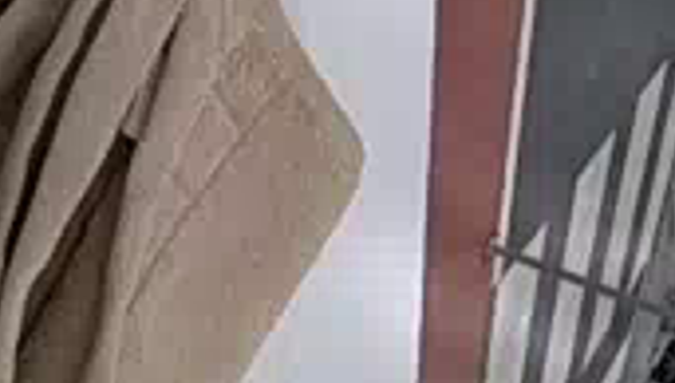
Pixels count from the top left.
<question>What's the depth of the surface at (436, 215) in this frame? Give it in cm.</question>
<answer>It's about 302.5 centimeters away.</answer>
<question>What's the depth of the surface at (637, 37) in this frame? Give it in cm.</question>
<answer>It's about 466.3 centimeters away.</answer>
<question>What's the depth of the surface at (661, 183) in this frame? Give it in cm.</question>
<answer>It's about 651.4 centimeters away.</answer>
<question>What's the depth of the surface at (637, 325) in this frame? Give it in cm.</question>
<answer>It's about 763.4 centimeters away.</answer>
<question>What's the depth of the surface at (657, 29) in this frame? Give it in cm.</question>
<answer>It's about 500.9 centimeters away.</answer>
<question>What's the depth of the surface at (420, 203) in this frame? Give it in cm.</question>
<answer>It's about 54.4 centimeters away.</answer>
